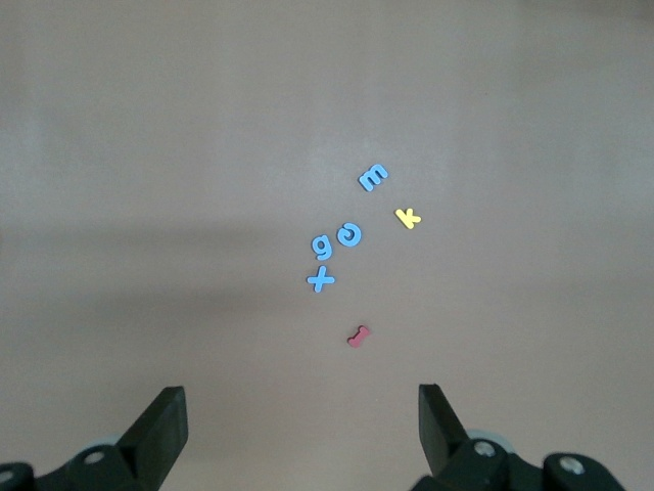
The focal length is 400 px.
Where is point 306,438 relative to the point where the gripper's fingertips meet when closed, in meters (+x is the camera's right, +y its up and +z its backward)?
(-0.023, -0.224, -0.421)

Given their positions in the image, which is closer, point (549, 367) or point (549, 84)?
point (549, 84)

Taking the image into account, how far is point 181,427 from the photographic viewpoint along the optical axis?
149 mm

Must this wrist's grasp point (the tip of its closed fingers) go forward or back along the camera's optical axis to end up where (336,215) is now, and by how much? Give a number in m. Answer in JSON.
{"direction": "forward", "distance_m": 0.383}

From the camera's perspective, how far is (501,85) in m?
0.549

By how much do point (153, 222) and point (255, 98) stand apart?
21.1 centimetres

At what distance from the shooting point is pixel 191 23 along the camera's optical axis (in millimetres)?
494

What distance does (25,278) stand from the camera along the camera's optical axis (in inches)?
20.08

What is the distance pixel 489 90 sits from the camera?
0.548 m

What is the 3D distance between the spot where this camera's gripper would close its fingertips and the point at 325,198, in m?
0.398

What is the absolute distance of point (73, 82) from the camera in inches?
19.17

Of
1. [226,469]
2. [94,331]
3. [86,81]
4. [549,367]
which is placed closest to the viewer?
[86,81]

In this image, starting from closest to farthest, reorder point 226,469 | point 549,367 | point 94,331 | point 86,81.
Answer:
point 86,81 < point 94,331 < point 226,469 < point 549,367

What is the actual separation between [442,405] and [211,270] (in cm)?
45.5

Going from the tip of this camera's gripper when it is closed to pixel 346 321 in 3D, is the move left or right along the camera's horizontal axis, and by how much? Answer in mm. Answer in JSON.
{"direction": "right", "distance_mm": 36}

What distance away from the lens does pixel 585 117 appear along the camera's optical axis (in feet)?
1.869

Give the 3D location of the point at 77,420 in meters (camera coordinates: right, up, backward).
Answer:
(-0.349, -0.241, -0.542)

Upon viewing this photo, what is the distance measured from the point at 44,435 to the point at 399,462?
0.510 m

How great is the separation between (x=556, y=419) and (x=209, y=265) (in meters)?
0.593

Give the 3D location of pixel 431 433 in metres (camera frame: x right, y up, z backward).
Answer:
(0.034, -0.062, -0.132)

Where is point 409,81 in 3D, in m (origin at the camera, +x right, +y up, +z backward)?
(0.109, 0.225, -0.534)

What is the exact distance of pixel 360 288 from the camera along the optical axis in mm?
564

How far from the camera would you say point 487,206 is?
570 millimetres

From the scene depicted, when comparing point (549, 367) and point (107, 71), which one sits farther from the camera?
point (549, 367)

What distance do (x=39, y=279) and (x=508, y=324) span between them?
26.05 inches

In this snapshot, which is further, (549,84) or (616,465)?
(616,465)

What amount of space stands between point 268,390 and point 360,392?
0.443 feet
